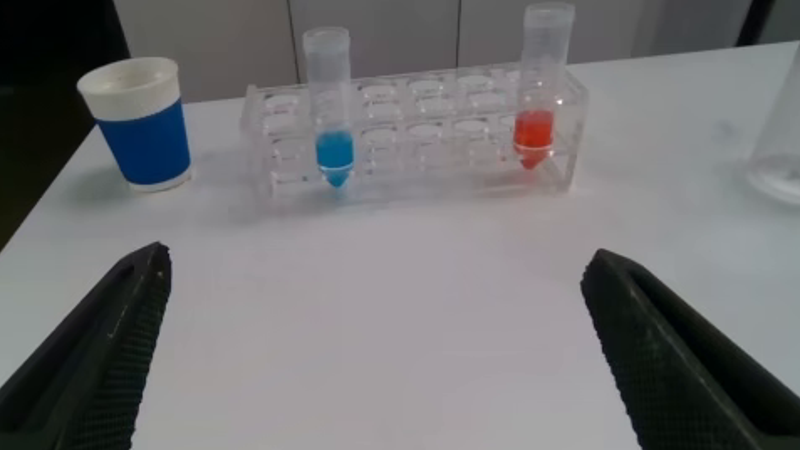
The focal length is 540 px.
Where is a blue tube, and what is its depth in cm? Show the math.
Location: (334, 126)
Edge pixels: (326, 27), (334, 186)
Span in pixels = sqrt((334 - 326)^2 + (186 - 27)^2) = 159 px
Physical span ≈ 10.8 cm
Distance = focal length * physical span / span in pixels = 540 * 10.8 / 159 = 36.7 cm
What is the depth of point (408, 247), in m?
0.371
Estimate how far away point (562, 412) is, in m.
0.261
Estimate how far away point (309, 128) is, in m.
0.381
